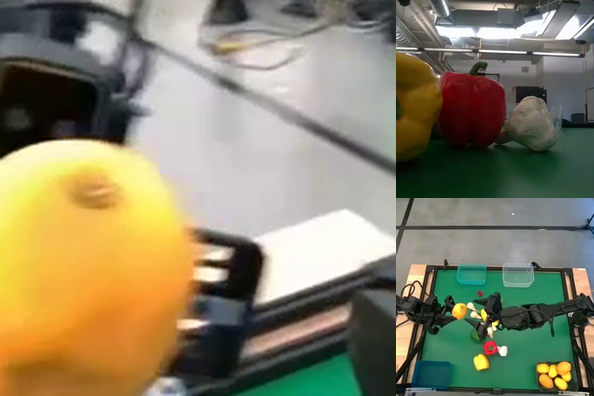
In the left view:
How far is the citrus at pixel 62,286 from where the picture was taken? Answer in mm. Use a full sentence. In this image, the depth of the citrus at pixel 62,286 is roughly 127 mm.
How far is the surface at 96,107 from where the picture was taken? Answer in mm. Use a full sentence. In this image, the depth of the surface at 96,107 is roughly 264 mm.
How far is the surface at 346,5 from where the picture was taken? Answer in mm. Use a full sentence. In this image, the depth of the surface at 346,5 is roughly 4173 mm.
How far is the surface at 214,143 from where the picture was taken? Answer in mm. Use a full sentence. In this image, the depth of the surface at 214,143 is roughly 2982 mm.
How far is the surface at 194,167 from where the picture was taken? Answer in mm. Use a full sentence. In this image, the depth of the surface at 194,167 is roughly 2807 mm.
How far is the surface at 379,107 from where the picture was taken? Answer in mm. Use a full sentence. In this image, the depth of the surface at 379,107 is roughly 3194 mm.
